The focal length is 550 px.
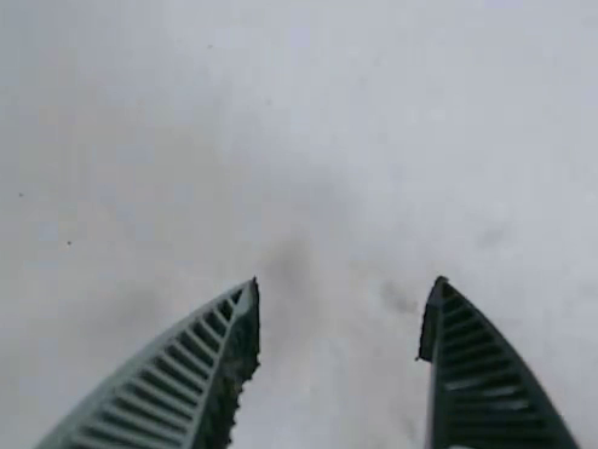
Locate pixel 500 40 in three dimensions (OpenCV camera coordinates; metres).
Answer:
(0.056, -0.051, 0.151)

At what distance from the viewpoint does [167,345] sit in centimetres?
10.0

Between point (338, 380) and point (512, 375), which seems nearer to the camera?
point (512, 375)

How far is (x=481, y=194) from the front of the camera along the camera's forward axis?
14.9cm

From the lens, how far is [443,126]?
14.9 centimetres

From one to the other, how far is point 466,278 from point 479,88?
0.052 meters

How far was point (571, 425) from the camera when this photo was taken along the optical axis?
0.149 meters

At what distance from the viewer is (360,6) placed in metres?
0.148

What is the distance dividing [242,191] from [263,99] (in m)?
0.025

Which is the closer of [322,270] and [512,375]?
[512,375]

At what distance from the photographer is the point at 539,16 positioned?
0.152m

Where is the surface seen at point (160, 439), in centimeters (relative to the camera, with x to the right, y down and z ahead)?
(-2.1, 3.2, 8.3)

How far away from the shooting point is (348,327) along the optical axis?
0.145m

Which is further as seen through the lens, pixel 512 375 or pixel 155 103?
pixel 155 103

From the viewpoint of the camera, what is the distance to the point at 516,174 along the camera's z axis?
0.492 feet

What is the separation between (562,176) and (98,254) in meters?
0.126

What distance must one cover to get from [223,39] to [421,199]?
0.225 ft

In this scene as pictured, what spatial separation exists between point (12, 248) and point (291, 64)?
0.087 meters

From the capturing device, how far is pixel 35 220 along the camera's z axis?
0.140 meters

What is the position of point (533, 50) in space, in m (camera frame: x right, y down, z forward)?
(0.065, -0.048, 0.151)

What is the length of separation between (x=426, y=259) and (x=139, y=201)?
7.7 cm
